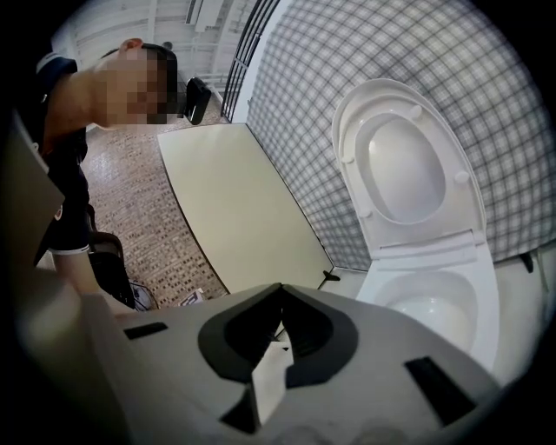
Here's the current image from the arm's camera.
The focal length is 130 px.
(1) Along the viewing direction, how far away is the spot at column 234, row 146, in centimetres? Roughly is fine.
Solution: 102 centimetres or so.
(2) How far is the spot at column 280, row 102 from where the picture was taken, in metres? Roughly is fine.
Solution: 0.71 metres or so.
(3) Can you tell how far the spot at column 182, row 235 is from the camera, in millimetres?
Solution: 2003 millimetres from the camera.
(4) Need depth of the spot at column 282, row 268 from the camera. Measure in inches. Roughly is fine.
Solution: Roughly 38 inches.
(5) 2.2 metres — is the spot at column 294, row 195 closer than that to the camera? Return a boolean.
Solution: True
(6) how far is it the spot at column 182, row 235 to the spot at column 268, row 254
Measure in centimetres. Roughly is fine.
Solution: They're about 194 centimetres apart.
